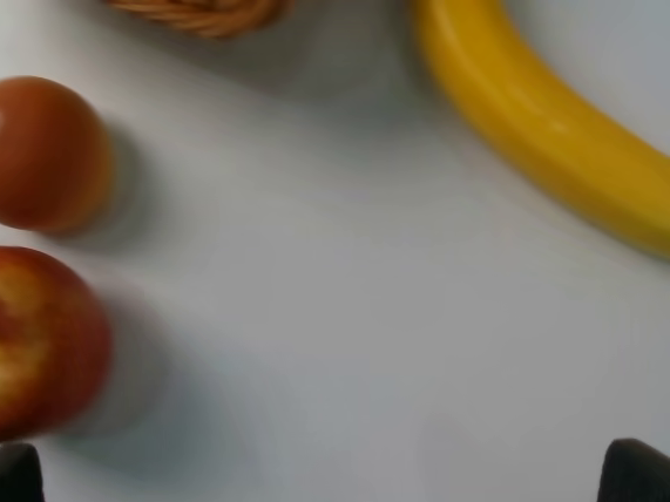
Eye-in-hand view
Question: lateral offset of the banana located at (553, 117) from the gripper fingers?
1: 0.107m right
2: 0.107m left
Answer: 1

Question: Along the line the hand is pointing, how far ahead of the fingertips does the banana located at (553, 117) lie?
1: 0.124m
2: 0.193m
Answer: 2

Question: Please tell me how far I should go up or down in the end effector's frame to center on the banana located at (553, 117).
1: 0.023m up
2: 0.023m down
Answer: 1

